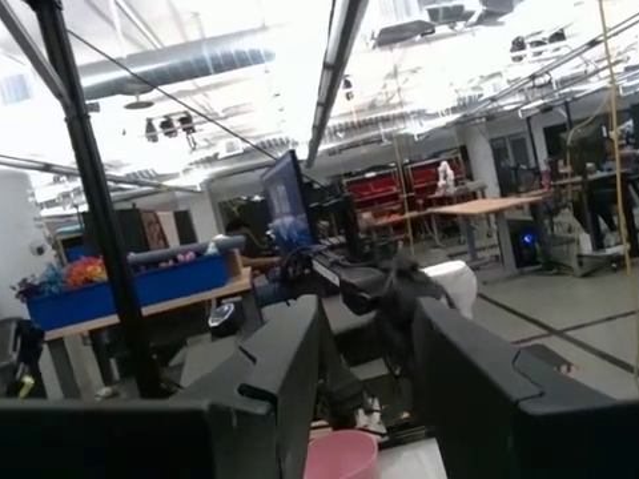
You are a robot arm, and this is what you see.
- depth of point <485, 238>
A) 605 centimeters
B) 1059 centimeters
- A)
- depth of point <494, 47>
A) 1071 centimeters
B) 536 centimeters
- B)
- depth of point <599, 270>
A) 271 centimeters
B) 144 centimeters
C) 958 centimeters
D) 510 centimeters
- D)
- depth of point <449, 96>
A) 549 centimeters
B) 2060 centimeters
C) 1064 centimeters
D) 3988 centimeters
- A)
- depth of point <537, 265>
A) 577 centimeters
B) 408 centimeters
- A)
